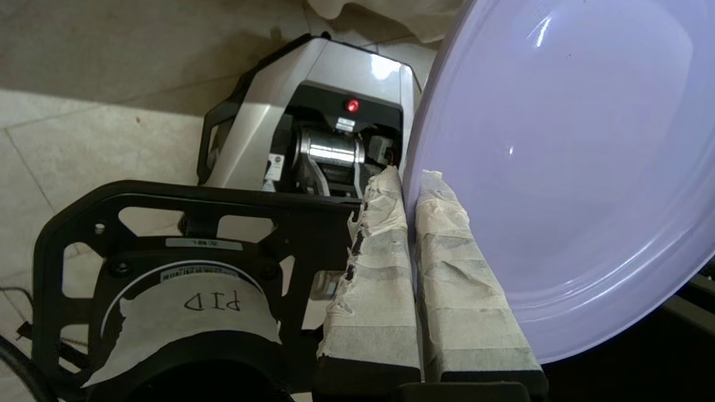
<question>How far into the scene is the point at column 443, row 17, counting from the camera, in inches? Answer in JSON.</question>
<answer>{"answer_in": 28.9}</answer>
<question>Camera-to-point at column 14, row 66 range, in inches? Answer in JSON.</question>
<answer>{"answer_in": 33.7}</answer>
<question>What distance separates the point at column 89, row 39 from the camera, in inches? Answer in JSON.</question>
<answer>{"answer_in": 34.8}</answer>
<question>What distance is there between the point at column 59, row 177 and the point at column 164, row 265, in inches? Answer in JSON.</question>
<answer>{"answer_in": 34.9}</answer>
<question>From where this photo was taken, how far away is the point at column 164, row 265, in inches? Answer in JSON.</question>
<answer>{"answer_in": 10.4}</answer>
<question>Tell me the distance between the camera and the point at column 334, row 186. (in inches) Answer in JSON.</question>
<answer>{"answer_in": 34.9}</answer>
<question>Where along the depth axis is the point at column 196, row 42, counting from the camera, in inches? Answer in JSON.</question>
<answer>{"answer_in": 37.7}</answer>
